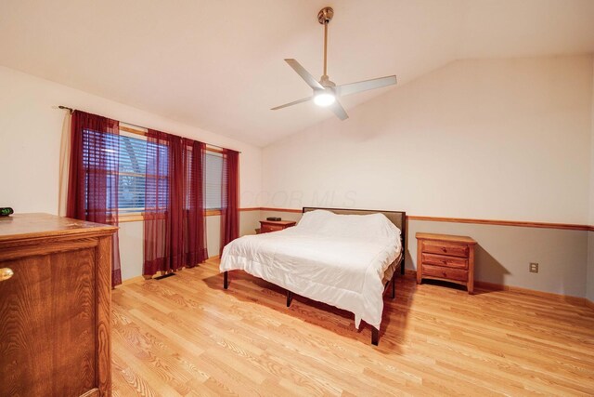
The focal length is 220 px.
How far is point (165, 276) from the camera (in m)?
3.140
